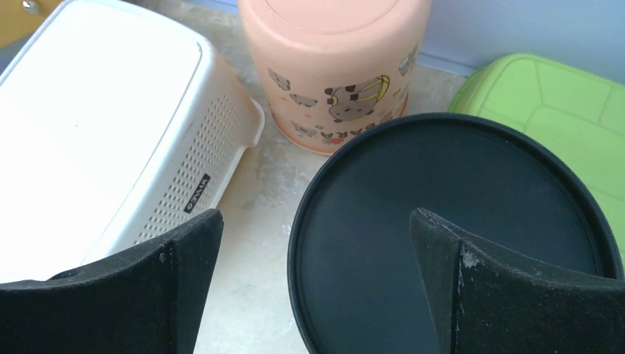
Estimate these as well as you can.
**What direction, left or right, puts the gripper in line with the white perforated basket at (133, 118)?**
left

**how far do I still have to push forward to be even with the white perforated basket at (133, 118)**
193 millimeters

